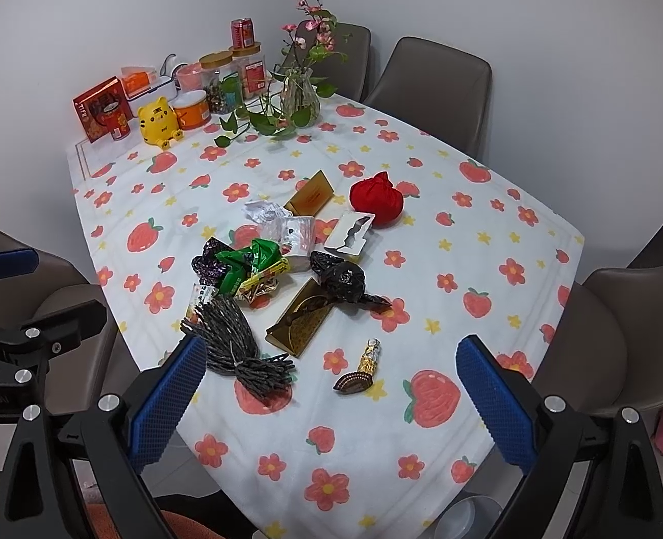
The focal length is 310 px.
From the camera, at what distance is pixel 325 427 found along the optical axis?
1.177 ft

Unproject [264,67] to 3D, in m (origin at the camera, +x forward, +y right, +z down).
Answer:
(0.787, -0.203, -0.606)

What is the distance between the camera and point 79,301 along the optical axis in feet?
2.567

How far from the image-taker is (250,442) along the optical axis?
345 mm

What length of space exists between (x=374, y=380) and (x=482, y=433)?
0.564 feet

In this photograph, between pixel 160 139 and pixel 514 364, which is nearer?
pixel 514 364

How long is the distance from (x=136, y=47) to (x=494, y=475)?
203.1 centimetres

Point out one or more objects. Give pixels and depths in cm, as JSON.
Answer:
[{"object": "worktop", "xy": [433, 433], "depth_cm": 35.1}]

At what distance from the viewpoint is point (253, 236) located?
532mm

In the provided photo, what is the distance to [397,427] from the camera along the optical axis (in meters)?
0.358

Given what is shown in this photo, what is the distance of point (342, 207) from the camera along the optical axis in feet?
1.875

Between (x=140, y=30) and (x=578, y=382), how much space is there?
1.794 m

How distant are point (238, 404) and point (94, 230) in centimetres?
50.6

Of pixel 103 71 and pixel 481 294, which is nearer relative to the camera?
pixel 481 294

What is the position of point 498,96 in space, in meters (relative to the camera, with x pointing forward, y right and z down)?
(0.914, 0.626, -0.634)

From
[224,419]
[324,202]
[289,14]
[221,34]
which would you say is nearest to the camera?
[224,419]

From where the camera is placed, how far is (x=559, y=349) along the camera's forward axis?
697mm

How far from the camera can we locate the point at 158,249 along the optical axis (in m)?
0.514
